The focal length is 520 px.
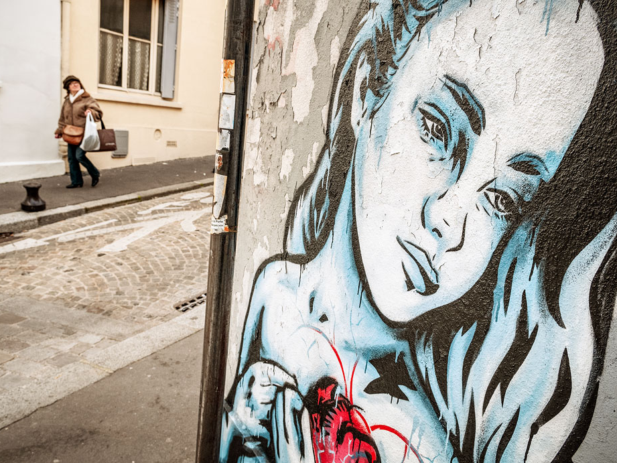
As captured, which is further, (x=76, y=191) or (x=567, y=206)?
(x=76, y=191)

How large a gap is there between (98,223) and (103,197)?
1125 mm

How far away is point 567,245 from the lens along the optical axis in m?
1.34

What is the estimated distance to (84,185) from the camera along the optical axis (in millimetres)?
9126

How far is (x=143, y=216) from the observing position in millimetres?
7999

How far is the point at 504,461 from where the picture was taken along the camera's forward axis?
58.4 inches

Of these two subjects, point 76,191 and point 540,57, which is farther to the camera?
point 76,191

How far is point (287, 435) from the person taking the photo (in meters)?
2.33

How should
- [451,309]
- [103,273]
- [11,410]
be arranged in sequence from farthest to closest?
[103,273] > [11,410] > [451,309]

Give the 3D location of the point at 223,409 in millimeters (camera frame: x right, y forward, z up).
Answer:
(-450, 2734, -937)

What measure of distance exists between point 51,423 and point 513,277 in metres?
3.01

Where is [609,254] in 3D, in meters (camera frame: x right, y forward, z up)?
(0.73, 1.27, -0.06)

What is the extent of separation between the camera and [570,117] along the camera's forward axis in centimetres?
132

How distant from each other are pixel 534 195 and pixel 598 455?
665 mm

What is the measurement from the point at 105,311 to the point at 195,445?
223 cm

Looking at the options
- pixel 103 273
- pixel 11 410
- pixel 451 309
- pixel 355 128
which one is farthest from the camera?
pixel 103 273

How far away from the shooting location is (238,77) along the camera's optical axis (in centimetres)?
222

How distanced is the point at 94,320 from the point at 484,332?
4063 mm

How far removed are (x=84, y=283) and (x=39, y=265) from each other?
0.80 metres

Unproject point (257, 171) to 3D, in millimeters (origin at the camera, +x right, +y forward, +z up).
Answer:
(-238, 2420, 282)

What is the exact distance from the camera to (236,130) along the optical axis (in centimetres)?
227

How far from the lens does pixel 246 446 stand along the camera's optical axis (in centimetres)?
259

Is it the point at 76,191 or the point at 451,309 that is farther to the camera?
the point at 76,191
